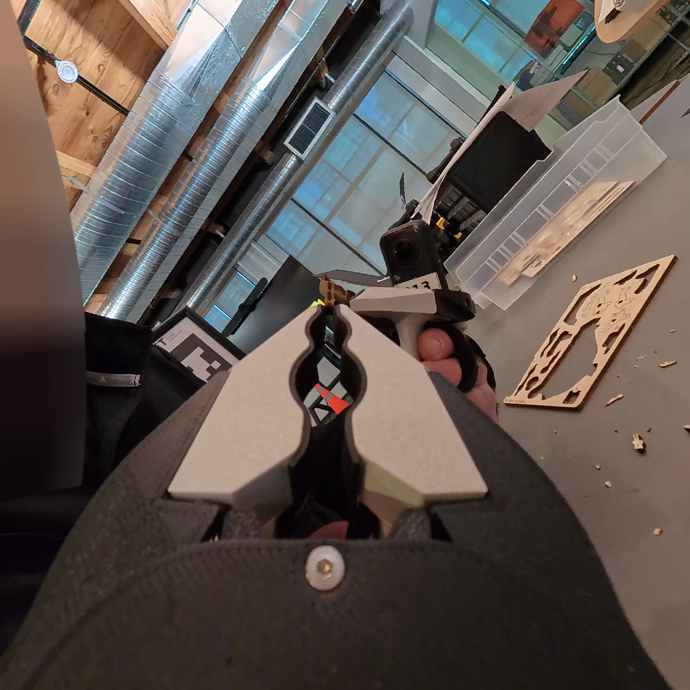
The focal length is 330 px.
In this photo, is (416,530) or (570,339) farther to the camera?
(570,339)

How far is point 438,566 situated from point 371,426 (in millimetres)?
32

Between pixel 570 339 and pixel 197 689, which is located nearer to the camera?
pixel 197 689

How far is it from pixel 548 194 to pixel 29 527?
63.7 centimetres

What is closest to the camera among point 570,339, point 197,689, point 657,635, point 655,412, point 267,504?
point 197,689

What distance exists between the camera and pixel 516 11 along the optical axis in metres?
4.265

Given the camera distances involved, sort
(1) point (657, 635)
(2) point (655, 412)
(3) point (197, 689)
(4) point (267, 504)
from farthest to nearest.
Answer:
(2) point (655, 412) > (1) point (657, 635) > (4) point (267, 504) > (3) point (197, 689)

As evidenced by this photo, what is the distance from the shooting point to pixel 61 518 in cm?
21.0

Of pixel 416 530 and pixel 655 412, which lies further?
pixel 655 412

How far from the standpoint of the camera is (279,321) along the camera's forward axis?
401.5 cm

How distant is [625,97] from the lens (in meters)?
3.991

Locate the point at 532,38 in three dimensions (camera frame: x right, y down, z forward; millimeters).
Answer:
(2318, -3822, 4198)

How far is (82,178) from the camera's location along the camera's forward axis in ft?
8.629

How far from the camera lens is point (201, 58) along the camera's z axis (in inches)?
90.23

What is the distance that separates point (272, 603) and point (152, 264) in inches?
156.19

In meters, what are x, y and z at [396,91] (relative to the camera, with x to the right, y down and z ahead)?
(0.734, -3.733, 4.866)

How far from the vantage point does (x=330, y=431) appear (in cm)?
40.8

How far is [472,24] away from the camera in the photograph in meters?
4.388

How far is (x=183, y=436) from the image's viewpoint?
2.87 inches

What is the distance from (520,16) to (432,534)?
20.828 ft

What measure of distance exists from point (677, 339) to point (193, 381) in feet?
1.423

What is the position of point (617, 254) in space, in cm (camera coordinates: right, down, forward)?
(29.5, -9.8, 37.6)

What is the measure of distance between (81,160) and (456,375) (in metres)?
3.697
